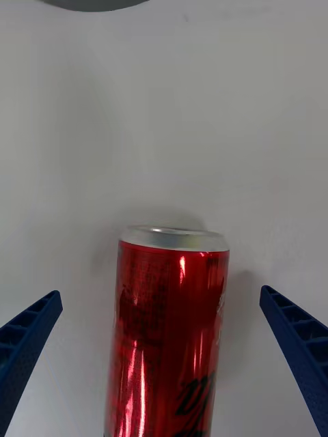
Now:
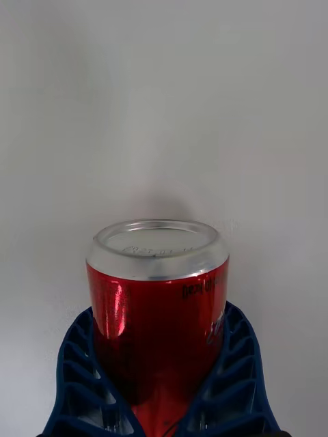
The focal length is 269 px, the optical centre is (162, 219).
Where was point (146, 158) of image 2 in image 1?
[177, 181]
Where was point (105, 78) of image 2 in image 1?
[151, 112]
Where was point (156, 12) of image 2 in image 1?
[199, 68]
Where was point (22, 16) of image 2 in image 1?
[92, 60]
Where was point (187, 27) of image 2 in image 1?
[223, 82]
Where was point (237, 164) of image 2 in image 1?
[254, 195]
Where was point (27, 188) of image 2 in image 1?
[70, 195]
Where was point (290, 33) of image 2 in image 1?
[305, 96]
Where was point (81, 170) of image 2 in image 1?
[120, 185]
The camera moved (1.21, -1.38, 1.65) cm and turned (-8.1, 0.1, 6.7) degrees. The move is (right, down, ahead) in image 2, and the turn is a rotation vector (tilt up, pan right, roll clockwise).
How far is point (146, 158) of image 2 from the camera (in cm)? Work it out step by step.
Same point in image 1: (177, 181)
Lens distortion: small
Corrected for the turn = (177, 181) rotated by (8.1, -0.1, -6.7) degrees = (170, 140)
Shift in x = 170 − 146 = 24 px
Pixels from centre = 170 − 162 = 8 px
Depth = (focal length × move right − pixels from centre × move ahead) / shift = (269 × 1.21 − 8 × 1.65) / 24 = (325.49 − 13.2) / 24 = 312.29 / 24 = 13.0 cm
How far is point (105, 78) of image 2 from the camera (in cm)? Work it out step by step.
Same point in image 1: (151, 112)
Lens distortion: small
Corrected for the turn = (151, 112) rotated by (8.1, -0.1, -6.7) degrees = (134, 67)
Shift in x = 134 − 105 = 29 px
Pixels from centre = 134 − 162 = -28 px
Depth = (focal length × move right − pixels from centre × move ahead) / shift = (269 × 1.21 − (-28) × 1.65) / 29 = (325.49 − (-46.2)) / 29 = 371.69 / 29 = 12.8 cm
